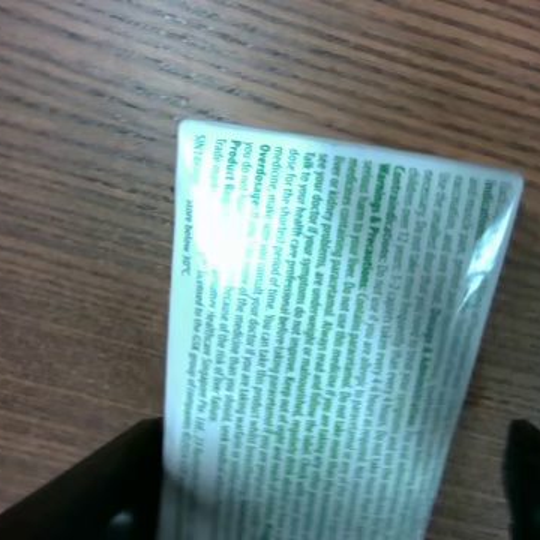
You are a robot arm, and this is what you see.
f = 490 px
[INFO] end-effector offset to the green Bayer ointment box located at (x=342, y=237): right 0.002 metres, up 0.044 metres, back 0.003 metres
